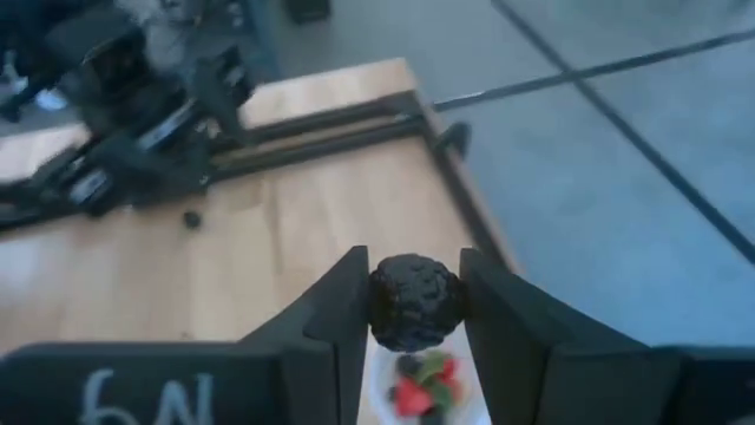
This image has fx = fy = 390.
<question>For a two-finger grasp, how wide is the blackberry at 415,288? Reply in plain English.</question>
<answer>Something like 2cm.</answer>
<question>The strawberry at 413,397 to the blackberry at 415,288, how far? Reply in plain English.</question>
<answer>Roughly 30cm.</answer>
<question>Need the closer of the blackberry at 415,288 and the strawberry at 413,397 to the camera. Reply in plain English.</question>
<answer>The blackberry is closest.</answer>
